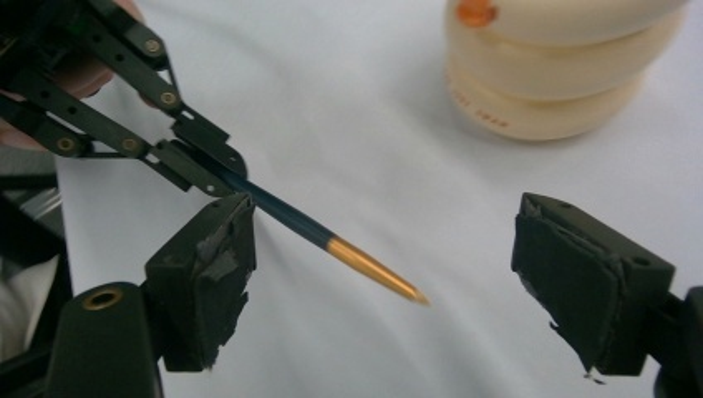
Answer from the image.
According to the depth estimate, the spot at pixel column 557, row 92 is 16.1 centimeters from the camera.
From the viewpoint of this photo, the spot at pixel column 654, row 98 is 19.6 centimeters away.
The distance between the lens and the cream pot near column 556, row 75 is 15.3 centimeters.
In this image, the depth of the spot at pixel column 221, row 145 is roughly 16.0 centimeters.
